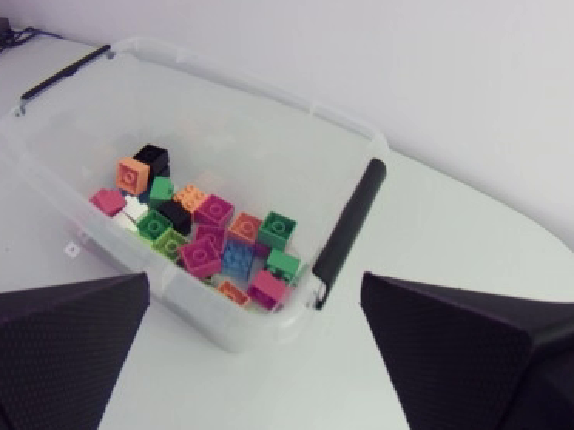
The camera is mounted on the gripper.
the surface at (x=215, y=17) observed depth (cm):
49.1
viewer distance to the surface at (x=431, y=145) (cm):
52.0
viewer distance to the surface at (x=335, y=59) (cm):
47.9
